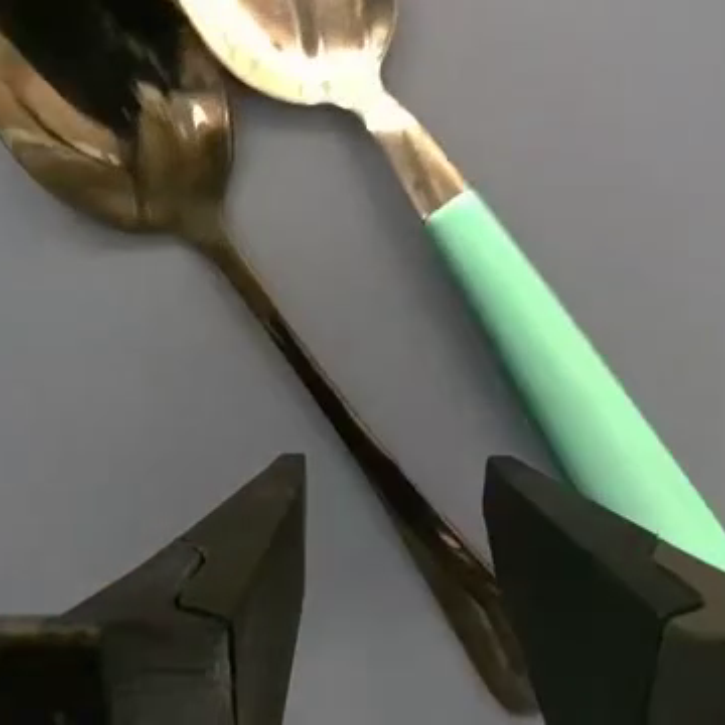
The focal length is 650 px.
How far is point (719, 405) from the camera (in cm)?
13.5
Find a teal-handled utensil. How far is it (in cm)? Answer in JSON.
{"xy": [301, 47], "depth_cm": 12.0}
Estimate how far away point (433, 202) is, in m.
0.122
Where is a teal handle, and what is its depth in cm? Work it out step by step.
Location: (619, 462)
Edges: (547, 435), (619, 383)
Apparent span = sqrt((619 - 547)^2 + (435 - 383)^2) = 89 px
True span ≈ 1.7 cm
Depth = focal length * true span / apparent span = 650 * 1.7 / 89 = 12.4 cm
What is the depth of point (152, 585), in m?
0.063
